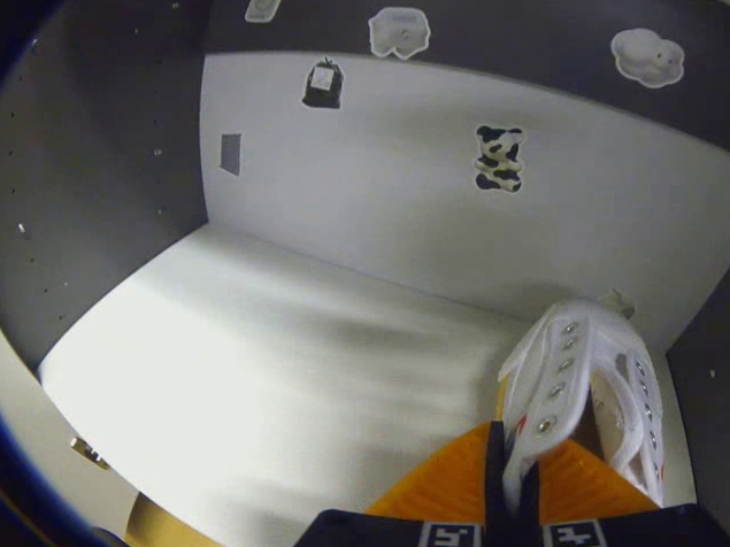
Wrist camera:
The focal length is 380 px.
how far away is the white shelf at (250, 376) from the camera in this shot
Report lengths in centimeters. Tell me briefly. 24.4 cm or so.
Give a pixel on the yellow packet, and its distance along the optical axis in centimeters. I can't spot any yellow packet.
